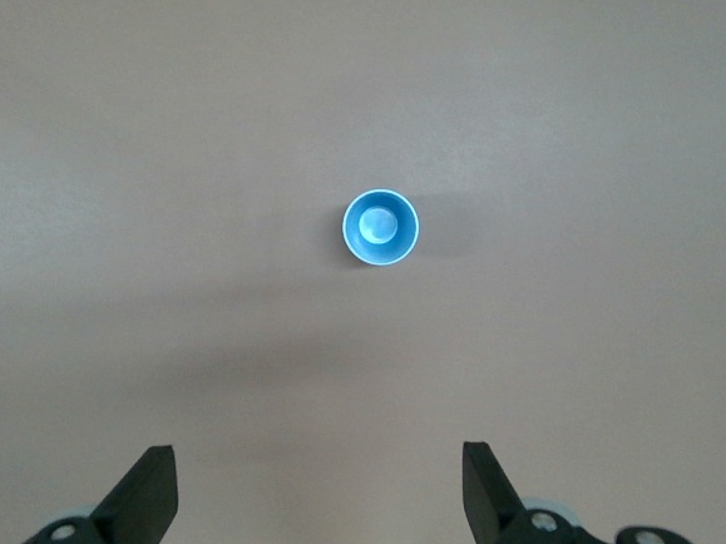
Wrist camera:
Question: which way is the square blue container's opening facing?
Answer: the blue container is actually round, and its opening faces up toward the camera.

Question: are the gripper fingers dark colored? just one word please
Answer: yes

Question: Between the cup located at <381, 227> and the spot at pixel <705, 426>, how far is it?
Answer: About 0.492 m apart.

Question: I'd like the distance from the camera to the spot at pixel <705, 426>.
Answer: 0.630 m or so.

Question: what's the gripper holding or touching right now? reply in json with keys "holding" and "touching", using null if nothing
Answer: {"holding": null, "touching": null}

